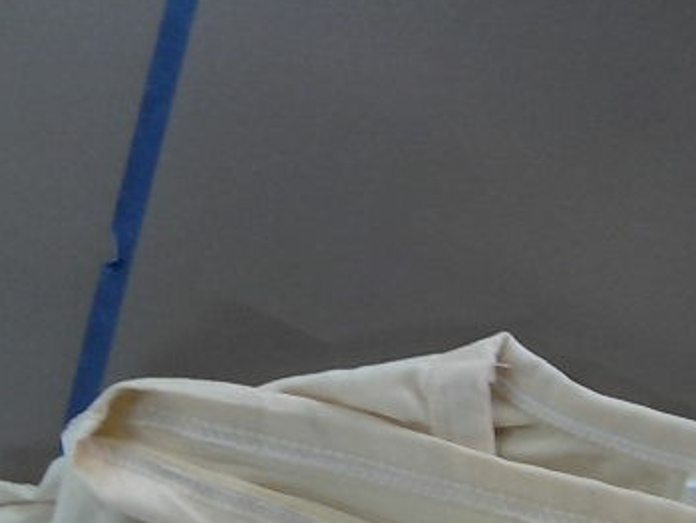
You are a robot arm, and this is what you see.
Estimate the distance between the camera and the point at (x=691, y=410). 26.0 centimetres.
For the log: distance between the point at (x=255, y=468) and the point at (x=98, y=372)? 6.6 centimetres.
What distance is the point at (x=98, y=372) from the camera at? 30.9 centimetres.
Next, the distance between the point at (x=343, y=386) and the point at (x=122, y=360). 7.9 centimetres.
